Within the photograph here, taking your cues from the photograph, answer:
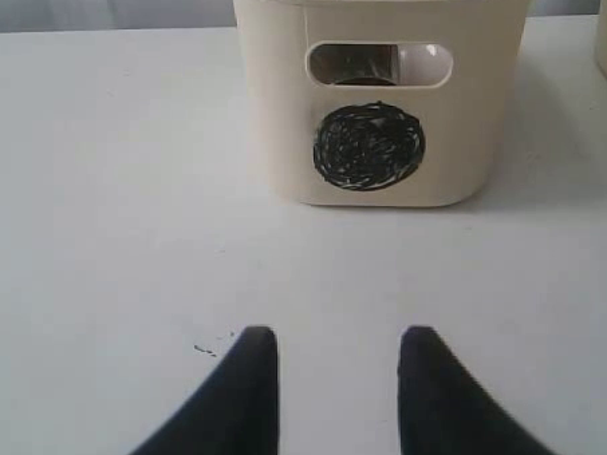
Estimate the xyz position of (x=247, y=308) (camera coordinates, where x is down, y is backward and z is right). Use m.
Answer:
(0.043, -0.358, -0.030)

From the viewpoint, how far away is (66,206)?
1.447ft

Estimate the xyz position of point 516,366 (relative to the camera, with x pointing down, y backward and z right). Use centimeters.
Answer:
(6.7, -31.9, 10.3)

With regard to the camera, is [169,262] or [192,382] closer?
[192,382]

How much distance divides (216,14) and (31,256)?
414 millimetres

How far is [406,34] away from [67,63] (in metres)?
0.415

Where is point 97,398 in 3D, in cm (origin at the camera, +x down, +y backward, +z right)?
(7.9, -31.5, -9.5)

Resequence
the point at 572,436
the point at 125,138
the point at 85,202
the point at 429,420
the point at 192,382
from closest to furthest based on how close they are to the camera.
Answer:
the point at 429,420
the point at 572,436
the point at 192,382
the point at 85,202
the point at 125,138

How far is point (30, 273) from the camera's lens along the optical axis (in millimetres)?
387

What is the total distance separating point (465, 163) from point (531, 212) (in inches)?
2.43

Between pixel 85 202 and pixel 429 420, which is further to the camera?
pixel 85 202

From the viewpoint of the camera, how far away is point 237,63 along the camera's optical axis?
619 millimetres

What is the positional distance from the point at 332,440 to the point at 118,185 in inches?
9.89

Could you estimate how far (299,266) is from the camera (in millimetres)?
383

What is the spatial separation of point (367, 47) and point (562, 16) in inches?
15.71

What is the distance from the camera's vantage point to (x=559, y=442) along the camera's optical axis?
11.23 inches

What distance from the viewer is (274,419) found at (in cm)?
11.2

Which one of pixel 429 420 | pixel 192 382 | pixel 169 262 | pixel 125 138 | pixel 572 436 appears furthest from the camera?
pixel 125 138

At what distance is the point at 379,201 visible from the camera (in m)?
0.408

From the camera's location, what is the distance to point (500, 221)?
412mm

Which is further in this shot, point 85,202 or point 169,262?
point 85,202

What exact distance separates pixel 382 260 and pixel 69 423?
183 millimetres

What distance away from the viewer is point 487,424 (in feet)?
0.276
